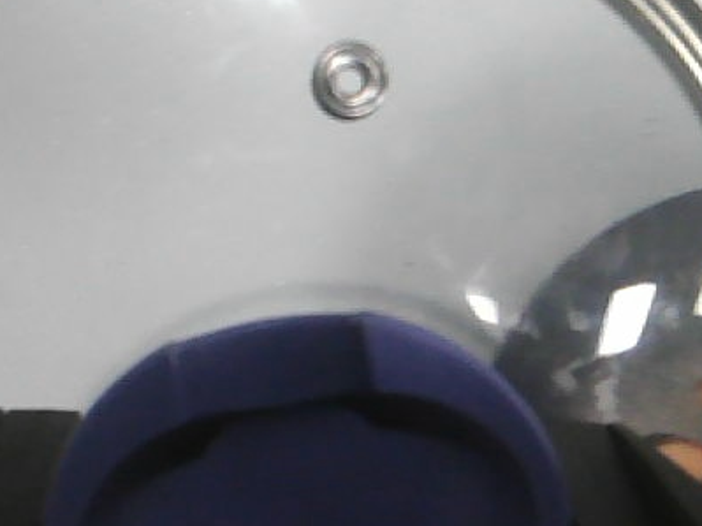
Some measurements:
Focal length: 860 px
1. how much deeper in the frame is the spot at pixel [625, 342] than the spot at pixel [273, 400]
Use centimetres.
About 17.5 cm.
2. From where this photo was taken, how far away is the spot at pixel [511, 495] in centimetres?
About 8.7 cm.
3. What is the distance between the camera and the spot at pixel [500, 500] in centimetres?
About 8.8 cm.
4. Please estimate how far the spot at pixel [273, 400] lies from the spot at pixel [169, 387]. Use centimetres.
About 1.0 cm.
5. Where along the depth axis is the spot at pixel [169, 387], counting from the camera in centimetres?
About 8.2 cm.
